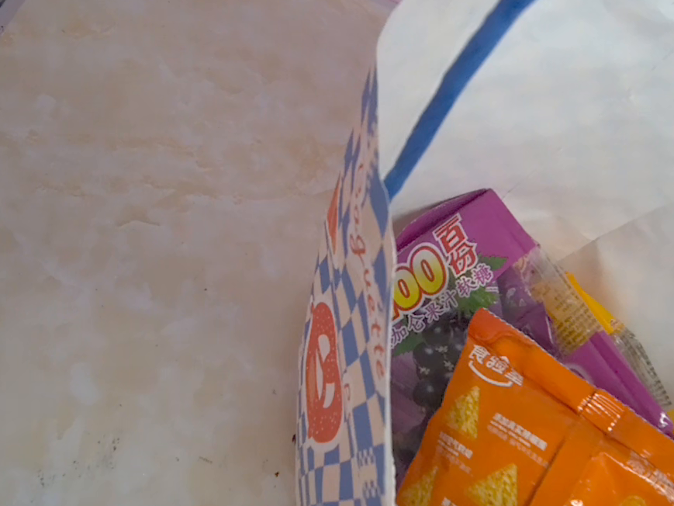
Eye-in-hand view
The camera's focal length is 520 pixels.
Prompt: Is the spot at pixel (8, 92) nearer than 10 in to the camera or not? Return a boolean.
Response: False

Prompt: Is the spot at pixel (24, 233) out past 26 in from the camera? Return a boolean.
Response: False

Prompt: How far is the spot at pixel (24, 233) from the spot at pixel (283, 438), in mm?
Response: Straight line: 206 mm.

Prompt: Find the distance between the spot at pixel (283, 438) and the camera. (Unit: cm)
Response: The depth is 33.7 cm.

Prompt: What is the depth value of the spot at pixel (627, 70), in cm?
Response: The camera is 19.1 cm from the spot at pixel (627, 70).

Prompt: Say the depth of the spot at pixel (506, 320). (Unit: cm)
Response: I'd estimate 25.9 cm.

